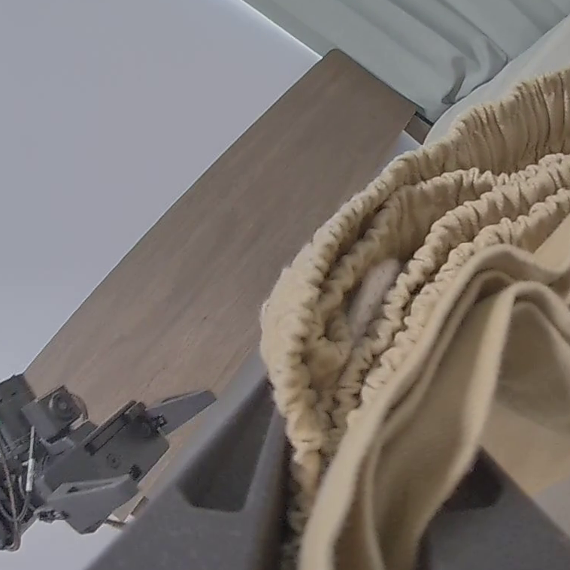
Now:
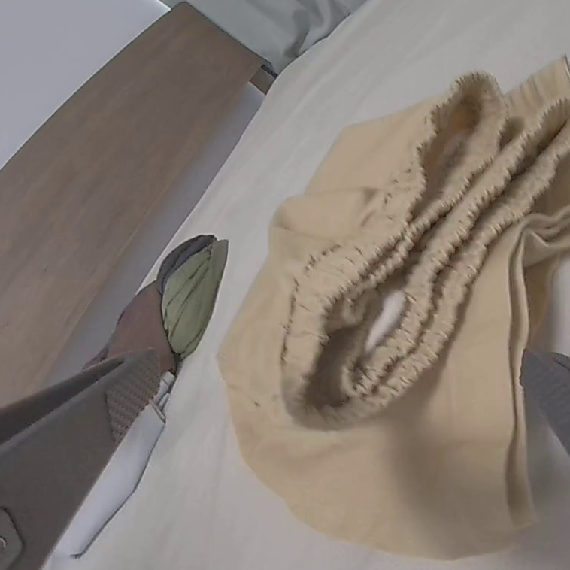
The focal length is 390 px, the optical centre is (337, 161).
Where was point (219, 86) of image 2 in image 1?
[376, 133]
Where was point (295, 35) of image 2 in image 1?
[453, 82]
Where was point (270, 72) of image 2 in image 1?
[425, 120]
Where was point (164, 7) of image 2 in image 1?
[316, 55]
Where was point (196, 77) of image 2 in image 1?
[353, 125]
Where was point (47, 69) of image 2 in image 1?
[206, 117]
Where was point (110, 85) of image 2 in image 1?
[269, 134]
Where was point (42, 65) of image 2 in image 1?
[201, 113]
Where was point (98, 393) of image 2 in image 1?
on the gripper
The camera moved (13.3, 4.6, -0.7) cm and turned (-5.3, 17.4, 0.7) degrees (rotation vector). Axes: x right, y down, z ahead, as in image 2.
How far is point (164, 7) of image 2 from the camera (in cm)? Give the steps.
In image 1: (316, 55)
Lens distortion: too large to triangulate
Estimated depth ≈ 133.3 cm
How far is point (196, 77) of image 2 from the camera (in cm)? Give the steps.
In image 1: (353, 125)
Lens distortion: too large to triangulate
Estimated depth ≈ 124.5 cm
